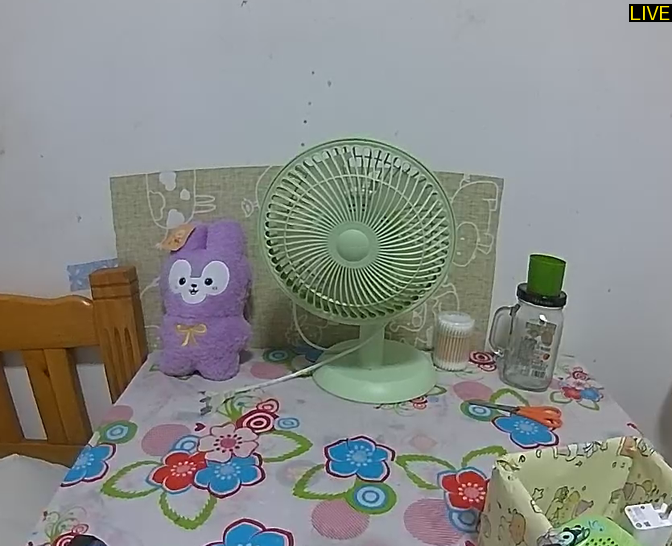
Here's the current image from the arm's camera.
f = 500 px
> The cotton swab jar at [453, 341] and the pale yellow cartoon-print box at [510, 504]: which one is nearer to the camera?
The pale yellow cartoon-print box.
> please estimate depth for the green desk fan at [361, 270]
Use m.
0.53 metres.
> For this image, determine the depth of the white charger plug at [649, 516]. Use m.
0.28 metres.
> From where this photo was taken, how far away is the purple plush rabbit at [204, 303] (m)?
0.65 metres.
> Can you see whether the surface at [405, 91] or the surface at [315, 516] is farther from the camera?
The surface at [405, 91].
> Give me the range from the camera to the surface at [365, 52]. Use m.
0.67 metres.
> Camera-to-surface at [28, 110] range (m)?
0.66 metres.
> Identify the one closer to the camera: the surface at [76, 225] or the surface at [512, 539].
The surface at [512, 539].
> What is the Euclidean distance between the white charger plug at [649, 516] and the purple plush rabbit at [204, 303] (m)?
0.57 metres.
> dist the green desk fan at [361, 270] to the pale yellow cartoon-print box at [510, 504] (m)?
0.29 metres.
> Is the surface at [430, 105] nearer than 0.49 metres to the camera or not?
No.
